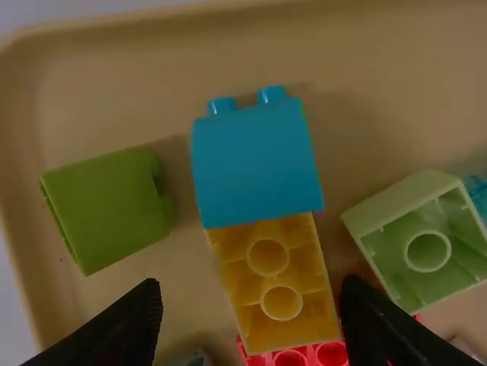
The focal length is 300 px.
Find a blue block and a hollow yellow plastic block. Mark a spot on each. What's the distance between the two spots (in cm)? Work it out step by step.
Blue block: at (253, 159), depth ~ 8.2 cm
Hollow yellow plastic block: at (275, 276), depth ~ 9.5 cm
Gap in the image plane ~ 3.7 cm
Depth gap = 9.5 - 8.2 = 1.3 cm
Distance = sqrt(gap in the image plane**2 + depth gap**2) = sqrt(3.7**2 + 1.3**2) = 3.9 cm
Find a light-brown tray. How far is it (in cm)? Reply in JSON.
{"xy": [388, 75], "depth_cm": 10.1}
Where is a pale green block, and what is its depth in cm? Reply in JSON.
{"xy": [418, 232], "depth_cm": 9.0}
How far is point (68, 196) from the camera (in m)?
0.09
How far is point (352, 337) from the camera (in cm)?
8.5
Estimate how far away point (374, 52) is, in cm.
10.0
